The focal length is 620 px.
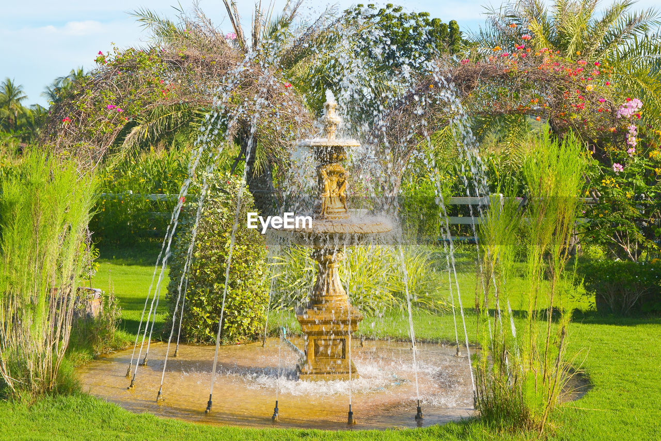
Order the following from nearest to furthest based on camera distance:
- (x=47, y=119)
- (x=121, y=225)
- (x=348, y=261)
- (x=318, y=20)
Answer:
(x=47, y=119)
(x=348, y=261)
(x=318, y=20)
(x=121, y=225)

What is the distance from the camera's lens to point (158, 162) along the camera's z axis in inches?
629

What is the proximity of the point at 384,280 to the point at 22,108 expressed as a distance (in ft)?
179

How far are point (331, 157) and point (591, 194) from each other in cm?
546

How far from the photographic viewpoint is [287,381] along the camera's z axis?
18.3 feet

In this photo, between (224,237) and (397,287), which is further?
(397,287)

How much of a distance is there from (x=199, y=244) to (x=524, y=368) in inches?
150

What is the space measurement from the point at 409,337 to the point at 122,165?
33.9 feet

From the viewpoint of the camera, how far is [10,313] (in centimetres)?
471

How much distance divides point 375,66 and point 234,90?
11.1m

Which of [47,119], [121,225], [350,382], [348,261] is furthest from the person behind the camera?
[121,225]

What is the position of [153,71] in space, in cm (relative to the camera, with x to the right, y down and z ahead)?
(-202, -170, 703)

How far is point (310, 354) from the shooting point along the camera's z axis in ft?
18.7

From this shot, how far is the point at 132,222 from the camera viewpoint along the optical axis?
1404cm

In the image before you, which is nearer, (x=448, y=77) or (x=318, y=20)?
(x=448, y=77)

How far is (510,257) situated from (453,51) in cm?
2047

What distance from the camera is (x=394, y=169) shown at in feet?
29.8

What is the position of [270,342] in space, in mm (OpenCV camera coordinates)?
(-687, 1403, 7102)

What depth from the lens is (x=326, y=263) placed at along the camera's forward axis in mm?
5816

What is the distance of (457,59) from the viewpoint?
34.7 feet

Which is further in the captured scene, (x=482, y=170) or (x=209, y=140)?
(x=482, y=170)

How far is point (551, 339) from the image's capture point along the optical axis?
13.9ft

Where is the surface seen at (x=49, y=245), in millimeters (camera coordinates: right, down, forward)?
(-2142, 193, 4699)
